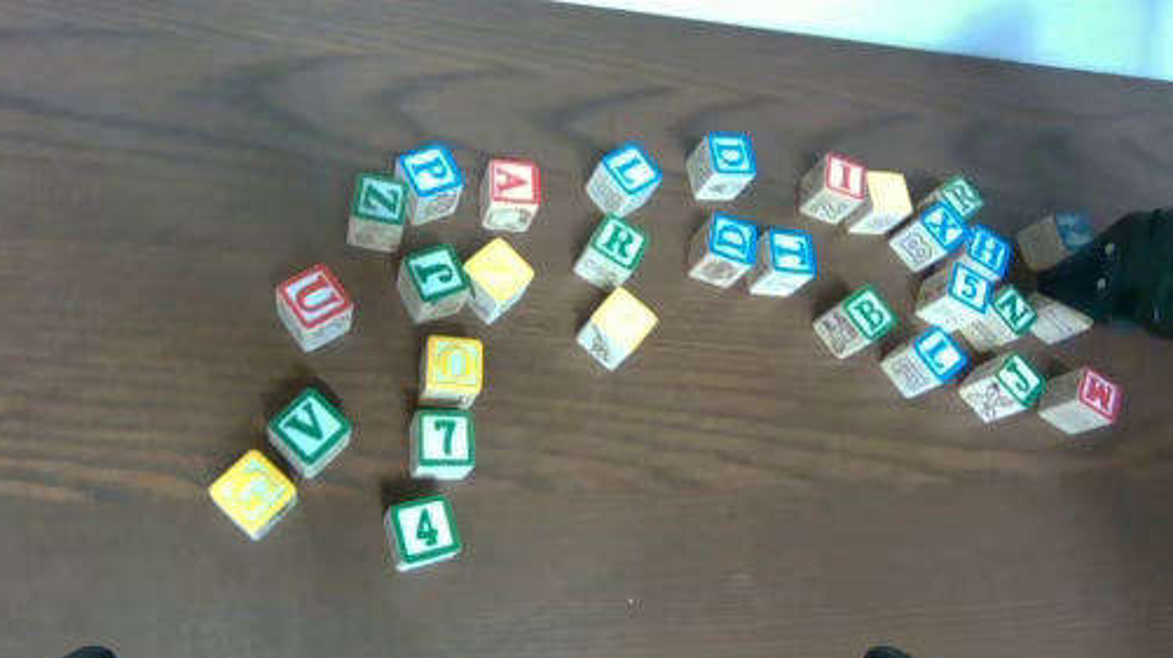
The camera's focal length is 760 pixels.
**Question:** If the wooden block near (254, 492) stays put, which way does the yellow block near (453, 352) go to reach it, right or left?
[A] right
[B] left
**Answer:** [B]

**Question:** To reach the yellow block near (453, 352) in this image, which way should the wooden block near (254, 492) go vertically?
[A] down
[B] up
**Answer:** [B]

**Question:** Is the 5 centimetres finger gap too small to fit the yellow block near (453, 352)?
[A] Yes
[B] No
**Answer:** [B]

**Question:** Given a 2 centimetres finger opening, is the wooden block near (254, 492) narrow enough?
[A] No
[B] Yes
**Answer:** [A]

